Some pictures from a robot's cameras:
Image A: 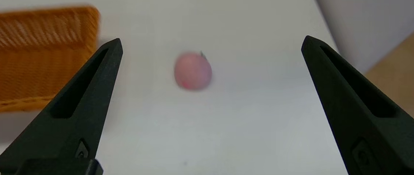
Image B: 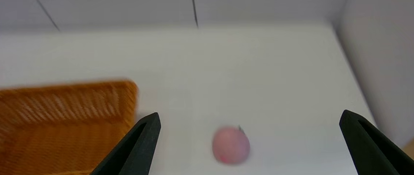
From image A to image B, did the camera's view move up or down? up
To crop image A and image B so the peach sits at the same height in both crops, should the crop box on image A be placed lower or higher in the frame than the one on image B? higher
